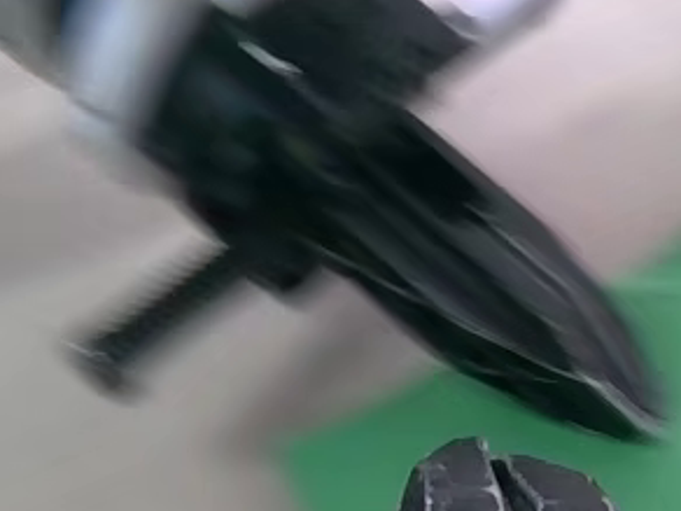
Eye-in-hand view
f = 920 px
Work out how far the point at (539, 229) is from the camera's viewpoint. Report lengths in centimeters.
roughly 17.5 cm
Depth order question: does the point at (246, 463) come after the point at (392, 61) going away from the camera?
yes
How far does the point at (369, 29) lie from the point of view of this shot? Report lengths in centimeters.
roughly 17.4 cm
